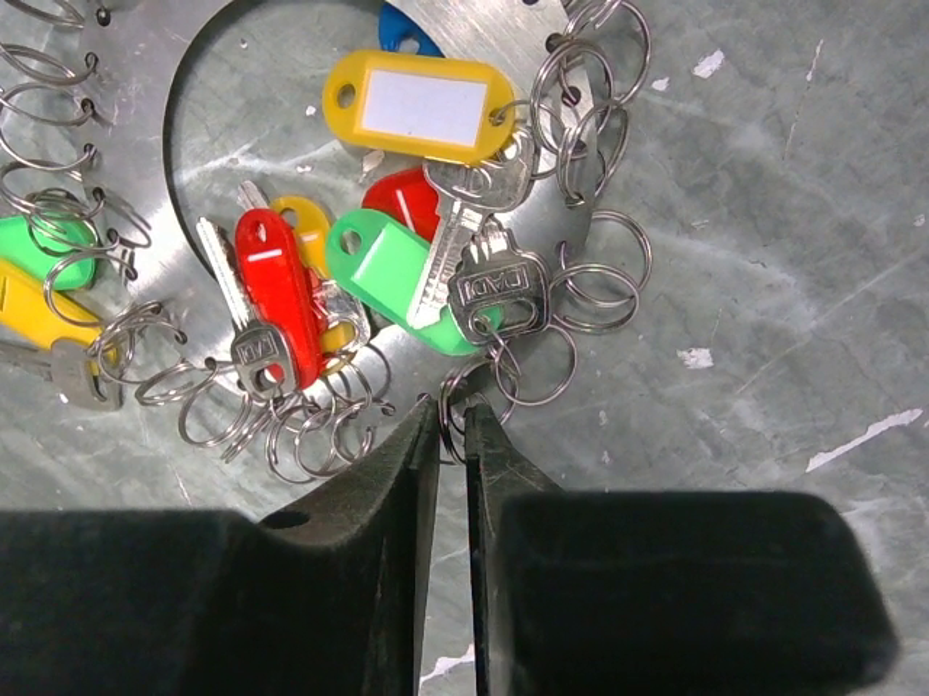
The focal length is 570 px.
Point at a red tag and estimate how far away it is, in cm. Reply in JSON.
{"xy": [401, 195], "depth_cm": 14.1}
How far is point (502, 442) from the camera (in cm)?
11.8
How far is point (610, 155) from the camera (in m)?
0.137
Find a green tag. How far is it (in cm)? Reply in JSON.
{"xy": [375, 260], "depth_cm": 14.2}
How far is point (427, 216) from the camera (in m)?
0.142
